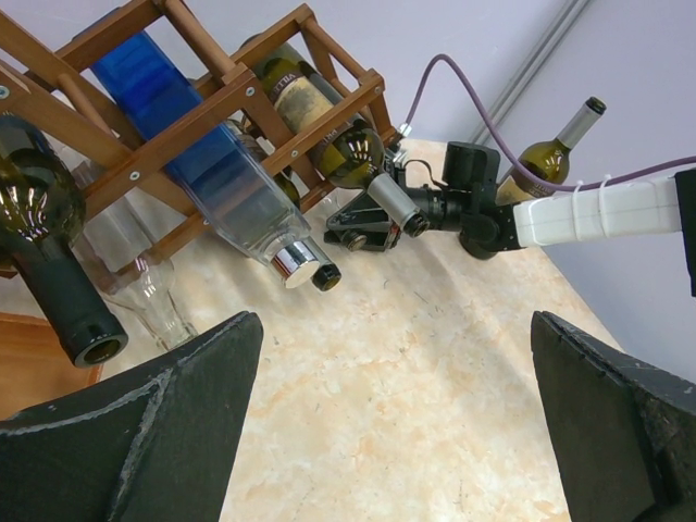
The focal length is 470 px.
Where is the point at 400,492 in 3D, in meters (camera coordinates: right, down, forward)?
(0.051, 0.220, 0.443)

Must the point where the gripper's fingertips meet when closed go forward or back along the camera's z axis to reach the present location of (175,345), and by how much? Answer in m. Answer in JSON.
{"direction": "forward", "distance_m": 0.227}

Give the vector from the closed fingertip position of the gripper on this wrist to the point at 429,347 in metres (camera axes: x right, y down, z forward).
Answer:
(0.088, 0.089, 0.437)

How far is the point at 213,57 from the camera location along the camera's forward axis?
0.369m

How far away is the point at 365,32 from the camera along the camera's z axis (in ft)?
2.439

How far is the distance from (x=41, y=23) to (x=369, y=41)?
43.7 cm

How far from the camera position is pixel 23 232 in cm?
27.9

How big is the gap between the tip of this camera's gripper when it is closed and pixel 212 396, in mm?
59

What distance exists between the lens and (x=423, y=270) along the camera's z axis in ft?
2.242

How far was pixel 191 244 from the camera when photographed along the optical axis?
1.778ft

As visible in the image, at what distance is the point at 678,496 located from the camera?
6.7 centimetres

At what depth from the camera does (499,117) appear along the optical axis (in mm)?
1016

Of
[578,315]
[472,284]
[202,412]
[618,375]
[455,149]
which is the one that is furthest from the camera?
[578,315]

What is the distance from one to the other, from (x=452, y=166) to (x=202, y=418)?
0.550 metres

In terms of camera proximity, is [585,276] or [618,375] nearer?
[618,375]

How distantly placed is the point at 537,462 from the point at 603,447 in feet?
1.685

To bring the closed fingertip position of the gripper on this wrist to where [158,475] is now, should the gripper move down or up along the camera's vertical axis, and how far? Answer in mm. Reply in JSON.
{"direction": "down", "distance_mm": 20}

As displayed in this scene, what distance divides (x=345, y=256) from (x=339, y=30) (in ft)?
1.180

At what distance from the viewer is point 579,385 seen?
0.104 m

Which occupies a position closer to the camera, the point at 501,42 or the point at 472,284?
the point at 472,284

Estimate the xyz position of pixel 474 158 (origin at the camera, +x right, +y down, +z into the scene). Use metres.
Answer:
(0.162, -0.131, 0.586)

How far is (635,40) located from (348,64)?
2.071 ft

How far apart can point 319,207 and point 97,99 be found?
0.315 m

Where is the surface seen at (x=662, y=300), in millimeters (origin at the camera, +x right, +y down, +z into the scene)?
(558, 70, 777)

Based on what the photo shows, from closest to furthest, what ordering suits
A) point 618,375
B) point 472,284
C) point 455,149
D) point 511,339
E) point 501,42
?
point 618,375 → point 455,149 → point 511,339 → point 472,284 → point 501,42

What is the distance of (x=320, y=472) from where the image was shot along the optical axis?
42.6cm
